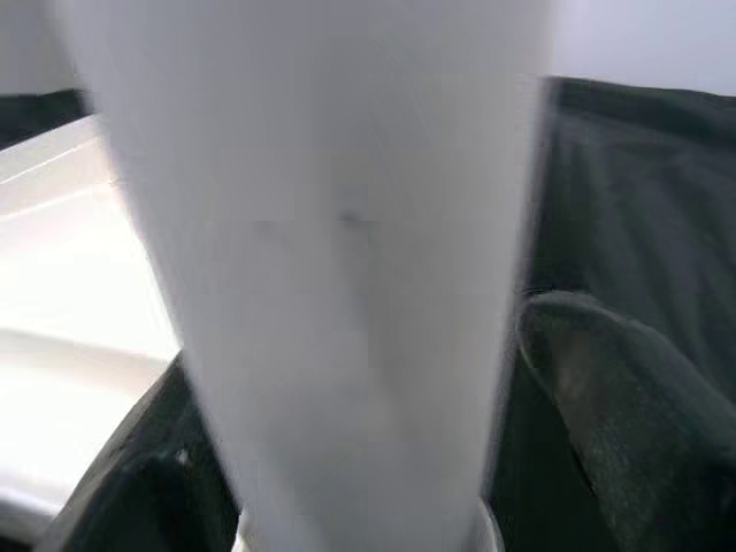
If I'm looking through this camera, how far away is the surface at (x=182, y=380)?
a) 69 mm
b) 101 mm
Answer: a
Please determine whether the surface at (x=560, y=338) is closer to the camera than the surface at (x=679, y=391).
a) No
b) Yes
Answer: a
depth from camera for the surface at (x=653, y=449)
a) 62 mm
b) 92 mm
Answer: a
